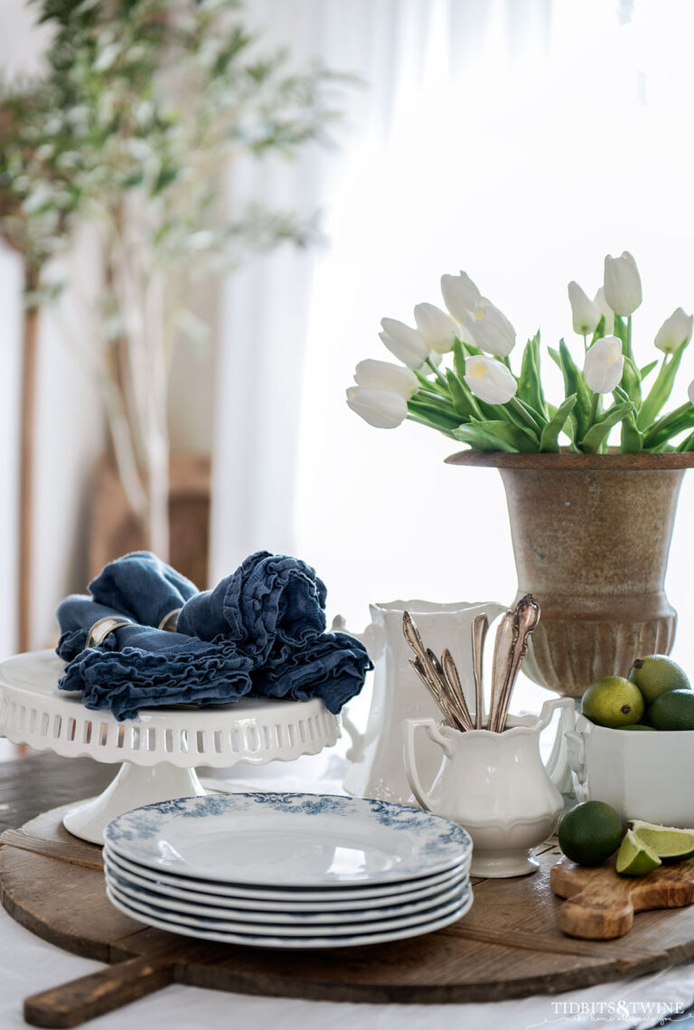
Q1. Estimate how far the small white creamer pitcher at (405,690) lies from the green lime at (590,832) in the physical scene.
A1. 224 millimetres.

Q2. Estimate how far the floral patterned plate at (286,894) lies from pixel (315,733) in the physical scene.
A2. 265 millimetres.

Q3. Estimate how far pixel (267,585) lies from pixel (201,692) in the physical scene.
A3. 107 millimetres.

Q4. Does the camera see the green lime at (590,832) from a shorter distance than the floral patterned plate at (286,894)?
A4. No.

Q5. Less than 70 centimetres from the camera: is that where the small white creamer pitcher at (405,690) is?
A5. No.

